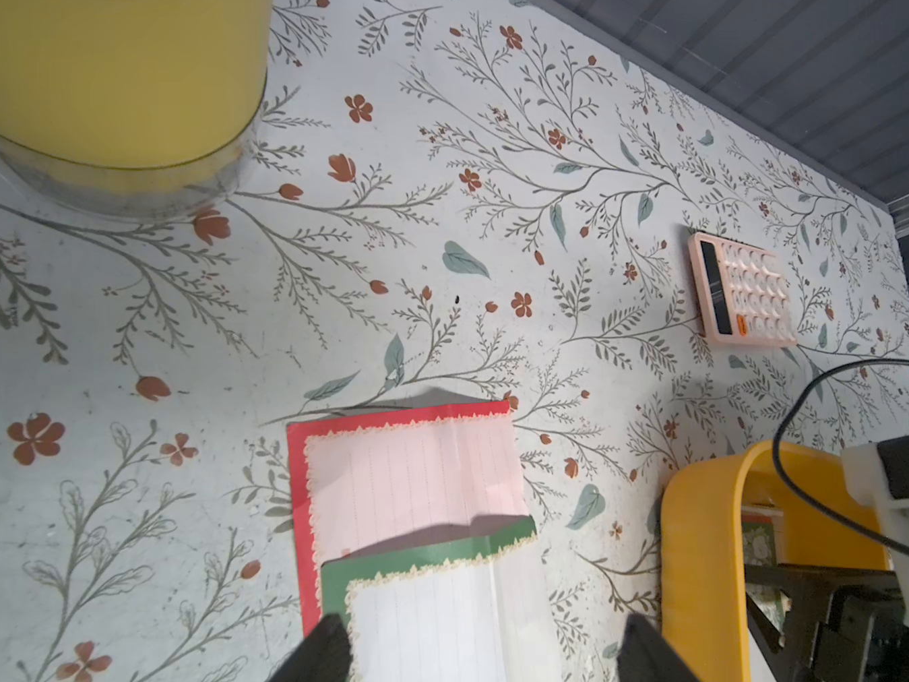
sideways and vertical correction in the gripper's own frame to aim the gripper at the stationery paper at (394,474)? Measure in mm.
43 mm left / 53 mm down

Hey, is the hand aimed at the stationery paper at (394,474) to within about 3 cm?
No

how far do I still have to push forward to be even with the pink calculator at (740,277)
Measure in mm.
312 mm

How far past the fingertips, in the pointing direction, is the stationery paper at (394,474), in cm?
11.9 cm

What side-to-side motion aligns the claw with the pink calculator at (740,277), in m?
0.217 m right

